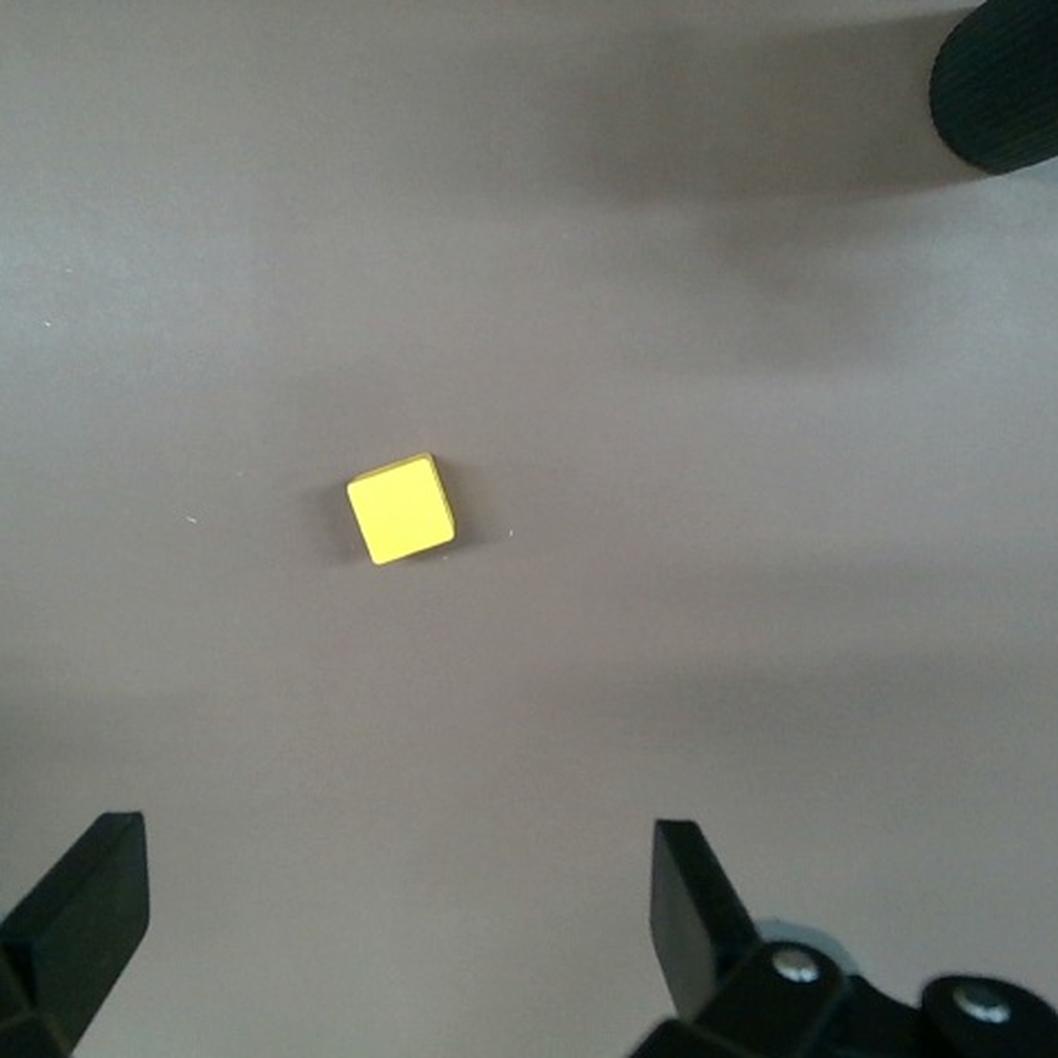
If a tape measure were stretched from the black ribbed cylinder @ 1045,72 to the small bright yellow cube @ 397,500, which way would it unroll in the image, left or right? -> left
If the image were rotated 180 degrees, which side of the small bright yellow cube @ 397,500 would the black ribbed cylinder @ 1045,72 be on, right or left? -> left
